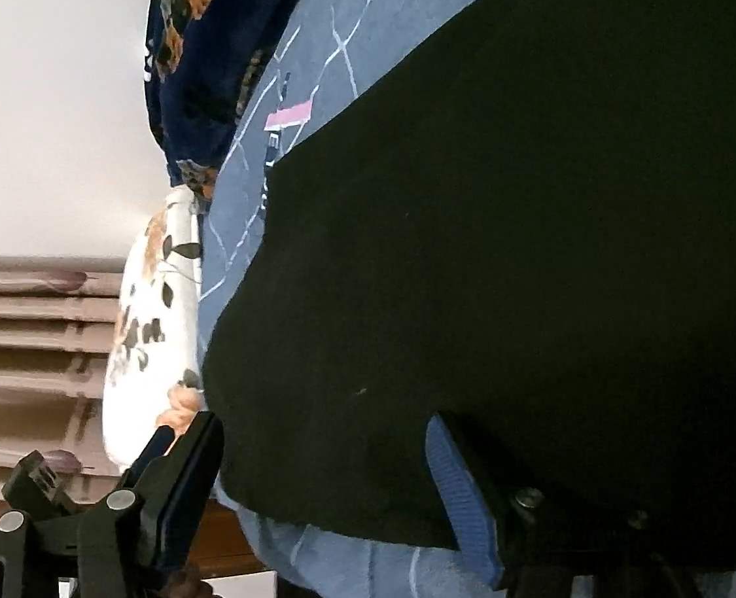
Please give distance of pixel (529,152) from pixel (623,381). Give it in cm.
About 6.4 centimetres.

Please give distance of pixel (226,214) from pixel (648,163). Give it in cm.
About 49.8 centimetres.

Please give distance of pixel (187,218) from pixel (78,372). Give it in cm.
About 59.2 centimetres.

If you measured from the camera, would pixel (187,218) or pixel (623,381) be closer?
Pixel (623,381).

depth from camera for pixel (78,372)
Give it in cm.
About 87.1 centimetres.

